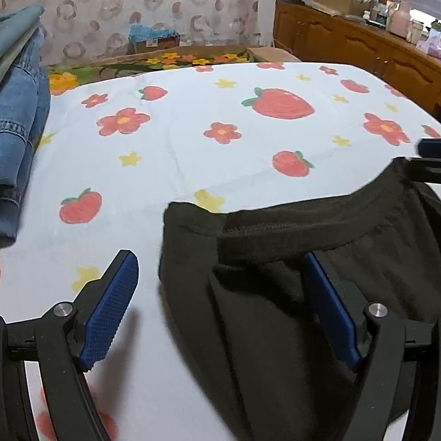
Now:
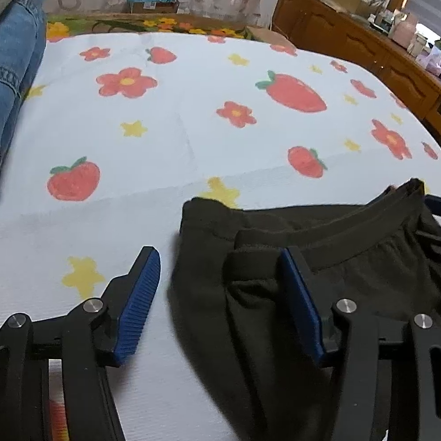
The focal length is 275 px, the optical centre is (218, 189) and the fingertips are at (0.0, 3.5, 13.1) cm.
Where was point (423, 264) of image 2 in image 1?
[430, 241]
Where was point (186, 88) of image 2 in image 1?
[176, 117]
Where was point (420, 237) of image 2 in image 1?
[423, 208]
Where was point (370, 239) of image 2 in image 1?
[366, 226]
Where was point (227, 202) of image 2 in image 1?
[211, 208]
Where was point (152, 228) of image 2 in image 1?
[146, 237]
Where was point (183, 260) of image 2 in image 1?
[166, 260]
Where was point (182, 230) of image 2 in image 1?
[164, 233]
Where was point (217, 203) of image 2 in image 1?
[198, 207]
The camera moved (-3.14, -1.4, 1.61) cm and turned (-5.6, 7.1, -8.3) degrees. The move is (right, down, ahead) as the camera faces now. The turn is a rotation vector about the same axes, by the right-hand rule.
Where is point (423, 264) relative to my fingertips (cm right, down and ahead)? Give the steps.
Same point in image 1: (430, 241)
Lens distortion: too large to triangulate
Depth ≈ 14.7 cm
Right of the camera ≈ 14.2 cm
Down from the camera ≈ 5.2 cm
From the fingertips = (right, down, depth) − fingertips = (14.2, 5.2, 14.7) − (0.0, 3.5, 13.1) = (14.2, 1.7, 1.6) cm
Would the fingertips close on that exact spot? no
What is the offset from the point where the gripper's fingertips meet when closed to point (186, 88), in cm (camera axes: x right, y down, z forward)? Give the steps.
Same point in image 1: (176, 117)
Lens distortion: small
Without the rotation = (176, 117) rotated by (5.6, -7.1, 8.3) degrees = (152, 77)
Parallax in x = 152 − 186 = -34 px
Pixels from centre = 152 − 218 = -66 px
Depth = (focal length × move right − pixels from centre × move ahead) ÷ parallax = (275 × (-3.14) − (-66) × 1.61) ÷ (-34) = (-863.5 − (-106.26)) ÷ (-34) = -757.24 ÷ (-34) = 22.3 cm
Right of the camera ≈ -2.8 cm
Down from the camera ≈ -8.7 cm
From the fingertips = (right, down, depth) − fingertips = (-2.8, -8.7, 22.3) − (0.0, 3.5, 13.1) = (-2.8, -12.2, 9.2) cm
Would the fingertips close on that exact spot? no
